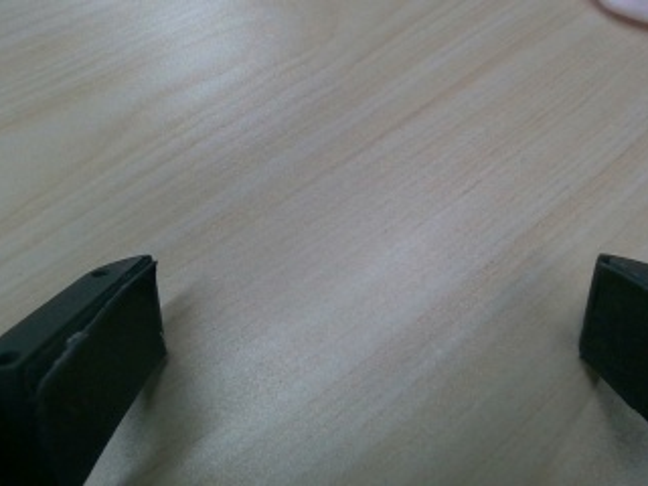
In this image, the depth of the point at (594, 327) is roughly 8.4 centimeters.
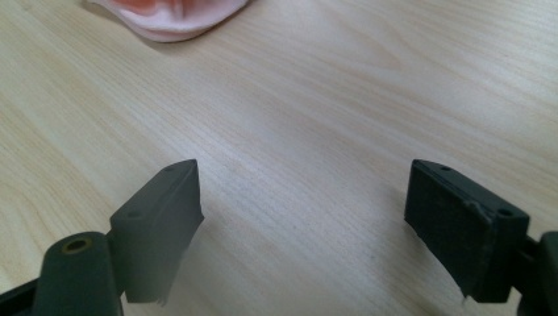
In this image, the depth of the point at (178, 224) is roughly 7.5 centimeters.
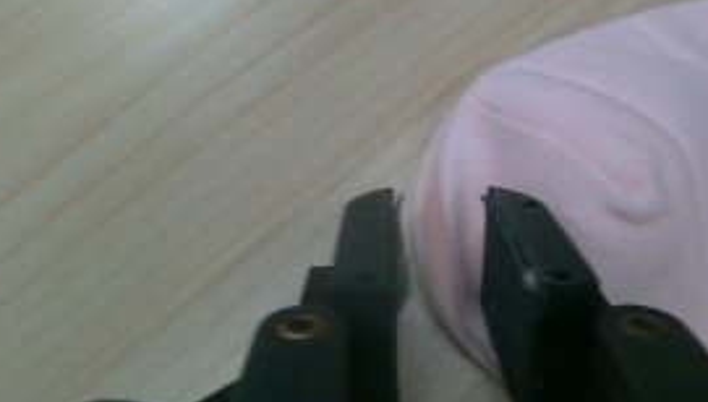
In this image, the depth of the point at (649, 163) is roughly 9.3 centimeters.
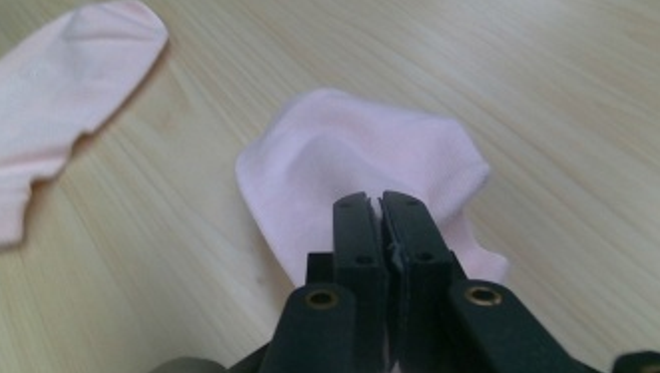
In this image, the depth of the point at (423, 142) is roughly 16.8 centimeters.
